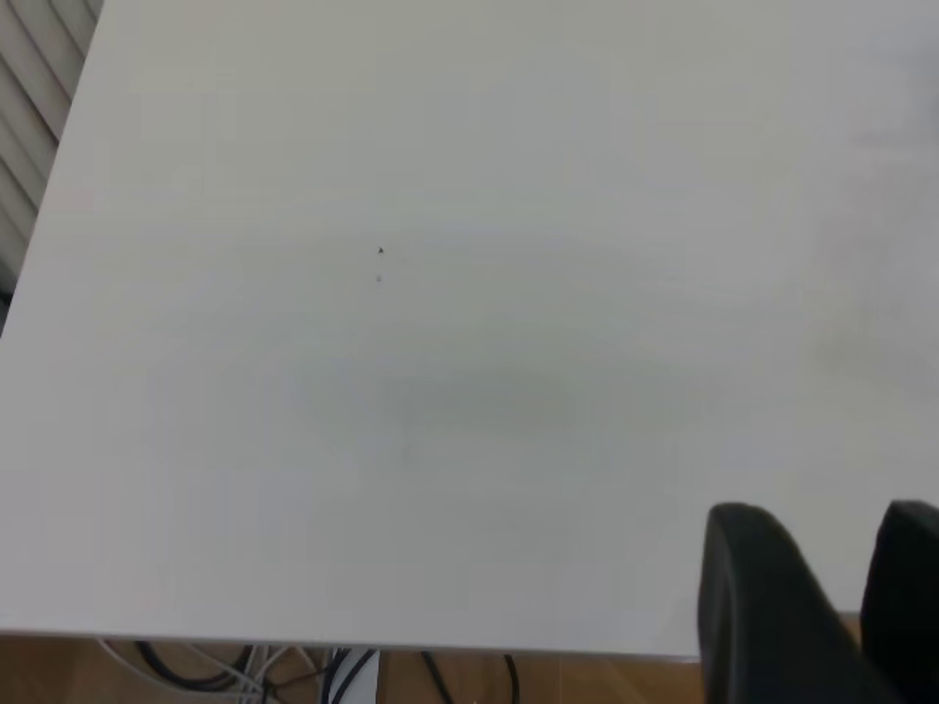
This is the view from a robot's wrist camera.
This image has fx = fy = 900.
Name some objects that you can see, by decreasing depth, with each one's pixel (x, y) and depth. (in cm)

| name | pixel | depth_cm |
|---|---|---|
| black cable | [222, 681] | 128.3 |
| white radiator | [44, 44] | 65.9 |

